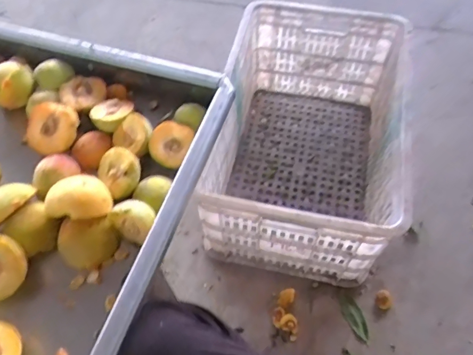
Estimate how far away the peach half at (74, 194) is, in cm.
44.4
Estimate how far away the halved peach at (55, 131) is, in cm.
53.3
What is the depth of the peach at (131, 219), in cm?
44.3
